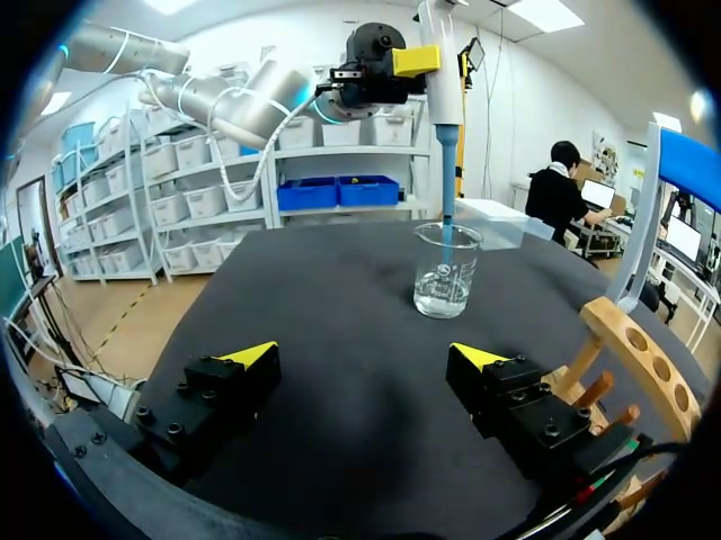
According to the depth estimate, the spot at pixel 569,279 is 27.6 centimeters from the camera.
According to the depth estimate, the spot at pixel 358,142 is 150.6 centimeters from the camera.
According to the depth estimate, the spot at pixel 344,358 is 18.4 centimeters from the camera.
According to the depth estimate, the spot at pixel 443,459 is 10.1 centimeters from the camera.
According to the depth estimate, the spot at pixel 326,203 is 156.1 centimeters from the camera.
